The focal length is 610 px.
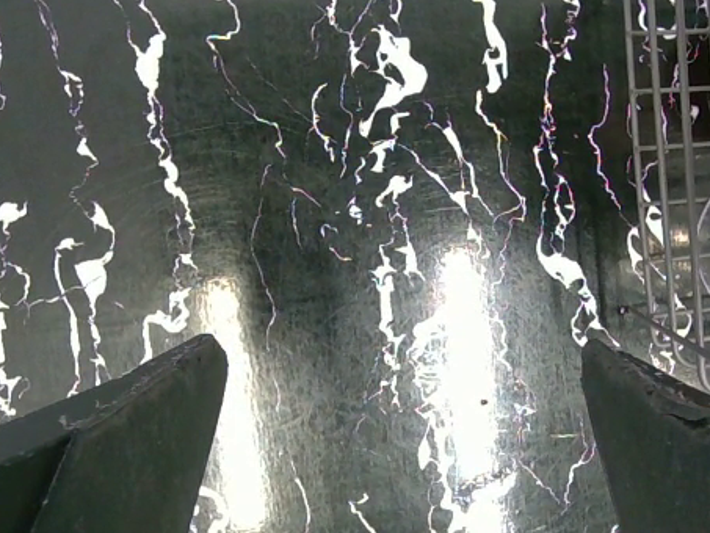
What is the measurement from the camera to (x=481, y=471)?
1.087 ft

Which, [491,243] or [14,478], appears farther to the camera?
[491,243]

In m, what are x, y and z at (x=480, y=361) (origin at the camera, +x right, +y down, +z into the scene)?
(0.069, 0.052, 0.330)

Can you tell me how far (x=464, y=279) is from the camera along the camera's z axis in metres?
0.328

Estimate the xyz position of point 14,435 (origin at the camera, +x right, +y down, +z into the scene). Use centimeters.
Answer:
(-4.7, 2.3, 8.9)

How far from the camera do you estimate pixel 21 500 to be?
0.074 metres

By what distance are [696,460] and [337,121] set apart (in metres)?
0.263

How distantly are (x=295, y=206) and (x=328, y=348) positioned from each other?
0.076 m

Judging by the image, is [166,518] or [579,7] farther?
[579,7]

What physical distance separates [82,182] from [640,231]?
298 mm

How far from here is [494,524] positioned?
33.2 centimetres

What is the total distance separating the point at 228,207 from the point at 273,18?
100mm

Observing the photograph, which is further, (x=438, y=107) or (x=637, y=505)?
(x=438, y=107)

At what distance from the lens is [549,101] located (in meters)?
0.330

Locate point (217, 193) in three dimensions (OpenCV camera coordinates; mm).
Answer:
(-69, -37, 317)

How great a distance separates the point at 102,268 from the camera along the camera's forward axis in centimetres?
31.3

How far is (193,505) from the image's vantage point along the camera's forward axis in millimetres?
131

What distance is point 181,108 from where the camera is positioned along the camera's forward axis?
12.40 inches

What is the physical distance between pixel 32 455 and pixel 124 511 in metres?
0.026

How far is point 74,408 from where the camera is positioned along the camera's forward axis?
10.0 centimetres

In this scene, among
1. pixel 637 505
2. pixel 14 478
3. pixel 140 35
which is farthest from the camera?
pixel 140 35

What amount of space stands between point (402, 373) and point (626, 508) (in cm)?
21.3

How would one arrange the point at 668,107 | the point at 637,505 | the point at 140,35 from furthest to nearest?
the point at 668,107, the point at 140,35, the point at 637,505
